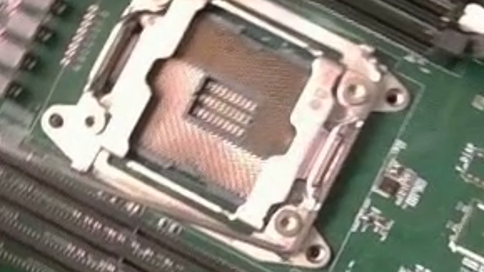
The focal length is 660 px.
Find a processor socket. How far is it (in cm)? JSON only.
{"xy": [222, 110], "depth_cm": 21.2}
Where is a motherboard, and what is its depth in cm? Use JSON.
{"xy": [162, 124], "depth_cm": 21.0}
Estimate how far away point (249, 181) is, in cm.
20.9
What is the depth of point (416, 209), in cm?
21.1
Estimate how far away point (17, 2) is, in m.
0.215
